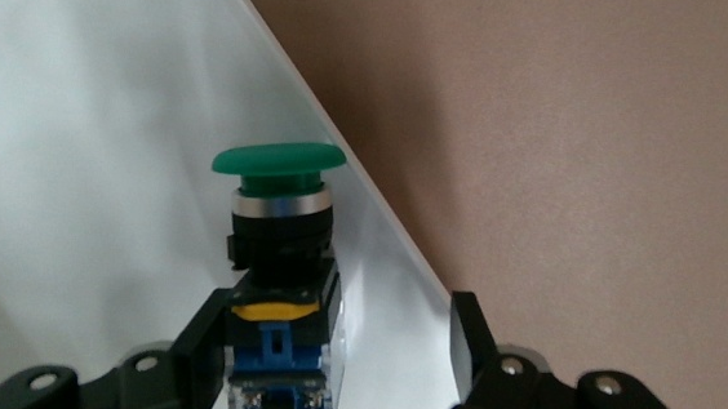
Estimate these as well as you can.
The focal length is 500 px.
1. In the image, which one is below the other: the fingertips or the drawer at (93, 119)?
The fingertips.
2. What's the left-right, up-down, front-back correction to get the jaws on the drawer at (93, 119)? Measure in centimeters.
9.1 cm to the left / 6.3 cm up / 2.0 cm forward.
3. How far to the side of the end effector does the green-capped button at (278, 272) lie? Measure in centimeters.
1.9 cm to the left.
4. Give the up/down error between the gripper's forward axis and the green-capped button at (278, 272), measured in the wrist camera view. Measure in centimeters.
2.2 cm up.
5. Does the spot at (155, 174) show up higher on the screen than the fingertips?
Yes.
